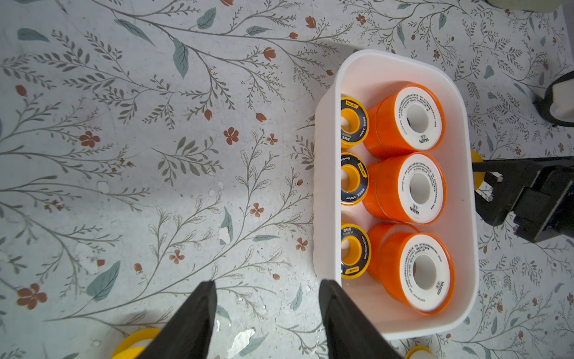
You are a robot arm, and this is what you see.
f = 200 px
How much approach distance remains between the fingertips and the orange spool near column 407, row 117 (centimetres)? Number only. 17.5
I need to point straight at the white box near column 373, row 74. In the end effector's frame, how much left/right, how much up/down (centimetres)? right: 11.0 / up: 8.4
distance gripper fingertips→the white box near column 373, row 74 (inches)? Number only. 9.0
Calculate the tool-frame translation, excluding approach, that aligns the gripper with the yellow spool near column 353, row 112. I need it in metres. right: 0.091 / up: 0.047
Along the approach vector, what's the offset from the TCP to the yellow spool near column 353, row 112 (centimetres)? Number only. 17.1
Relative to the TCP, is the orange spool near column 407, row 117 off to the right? Yes
